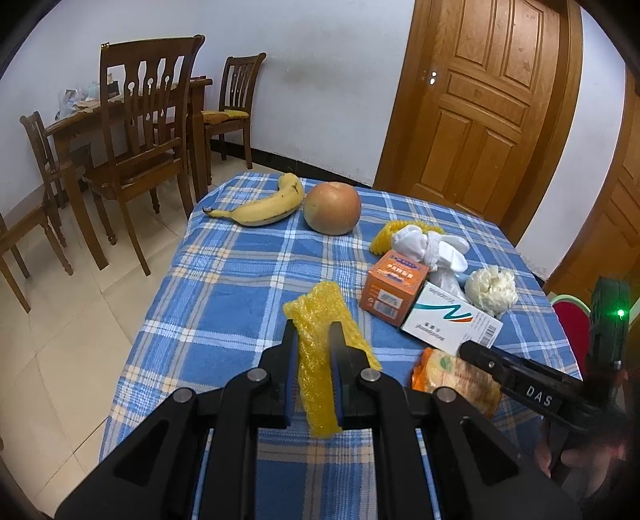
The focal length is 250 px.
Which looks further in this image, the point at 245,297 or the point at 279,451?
the point at 245,297

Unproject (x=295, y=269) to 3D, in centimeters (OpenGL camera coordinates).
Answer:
(-2.2, -0.5, -24.8)

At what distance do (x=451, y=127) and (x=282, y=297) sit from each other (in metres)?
1.53

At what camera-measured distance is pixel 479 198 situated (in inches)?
50.81

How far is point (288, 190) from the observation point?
0.31 meters

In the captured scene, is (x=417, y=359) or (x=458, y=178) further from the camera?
(x=458, y=178)

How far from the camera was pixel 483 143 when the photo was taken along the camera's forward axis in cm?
109.6

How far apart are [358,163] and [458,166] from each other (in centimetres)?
65.2

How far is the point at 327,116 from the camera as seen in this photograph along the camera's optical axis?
134.2 centimetres

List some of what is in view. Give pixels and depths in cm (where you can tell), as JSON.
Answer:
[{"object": "banana", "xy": [264, 208], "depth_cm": 28.3}, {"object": "blue checked table", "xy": [240, 288], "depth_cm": 22.3}, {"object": "yellow foam net", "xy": [320, 360]}, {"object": "round fruit", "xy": [332, 208], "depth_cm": 26.7}]

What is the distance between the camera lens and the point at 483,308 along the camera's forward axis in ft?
0.73

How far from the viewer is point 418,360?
0.19m

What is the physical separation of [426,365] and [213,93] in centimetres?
223.7

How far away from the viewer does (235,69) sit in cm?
131.9

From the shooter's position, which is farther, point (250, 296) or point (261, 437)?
point (250, 296)

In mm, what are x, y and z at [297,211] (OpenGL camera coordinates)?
(-27, 73, -334)

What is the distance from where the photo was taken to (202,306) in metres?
0.20

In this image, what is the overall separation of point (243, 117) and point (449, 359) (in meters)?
1.75
